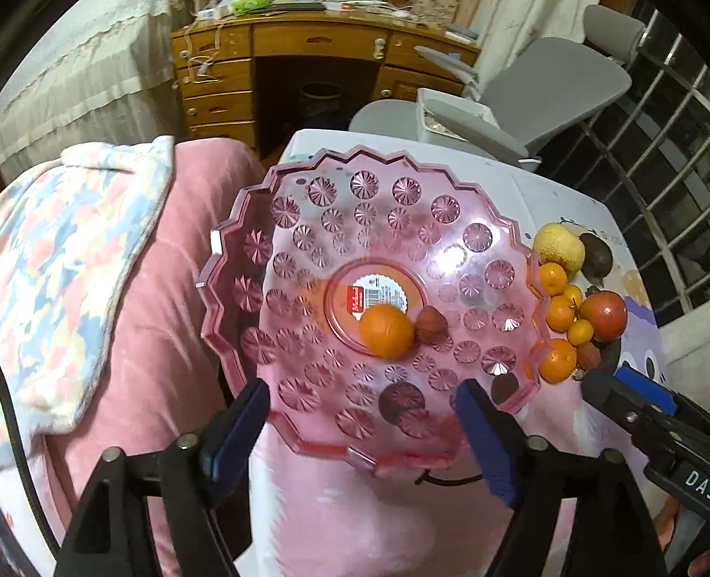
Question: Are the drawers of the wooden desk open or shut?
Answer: They are shut.

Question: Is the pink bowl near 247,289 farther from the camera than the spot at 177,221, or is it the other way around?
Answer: It would be the spot at 177,221.

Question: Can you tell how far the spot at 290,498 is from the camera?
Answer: Around 18cm.

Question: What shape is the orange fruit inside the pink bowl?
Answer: Round

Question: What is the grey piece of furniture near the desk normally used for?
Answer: It is a chair, normally used for sitting on.

